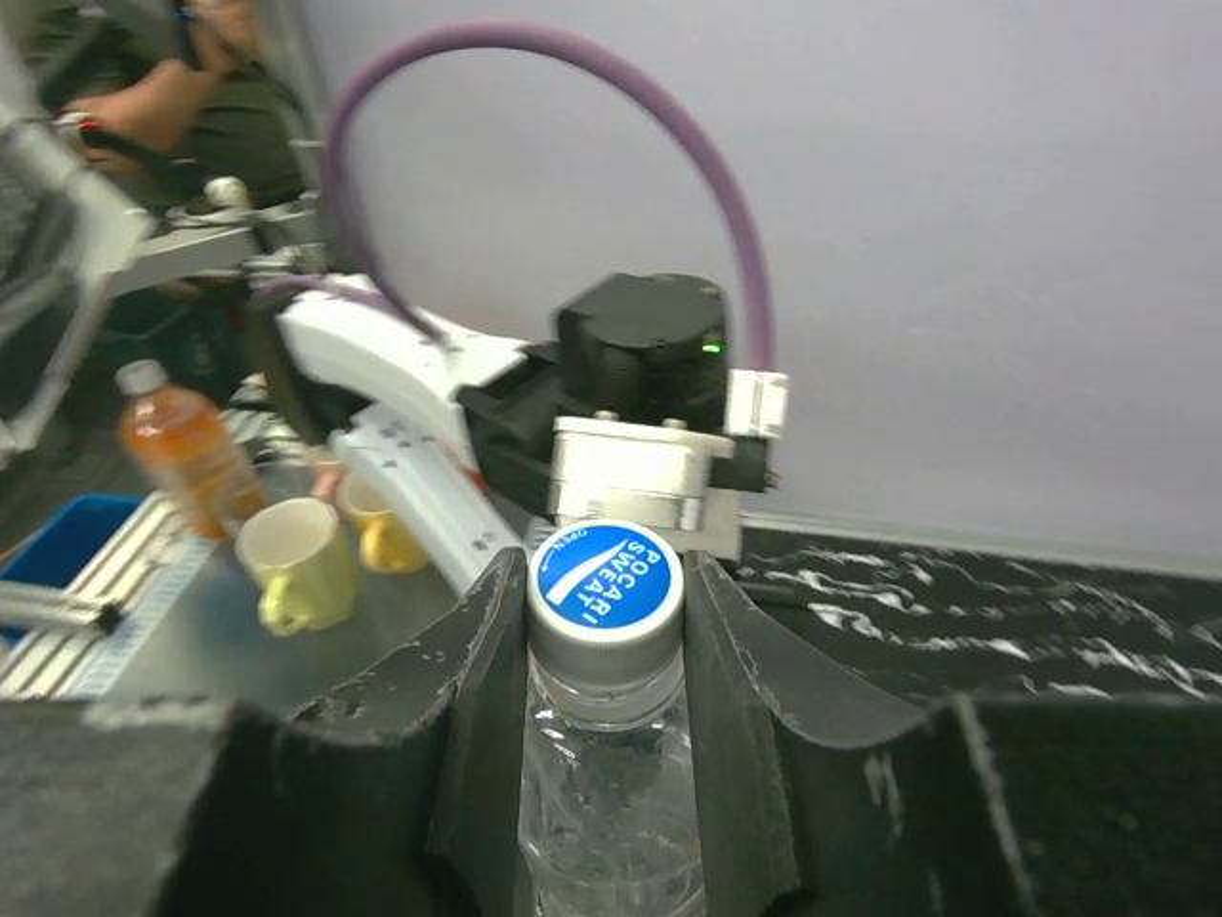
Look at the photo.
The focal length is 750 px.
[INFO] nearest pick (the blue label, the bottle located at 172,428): blue label
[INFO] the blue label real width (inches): 0.9
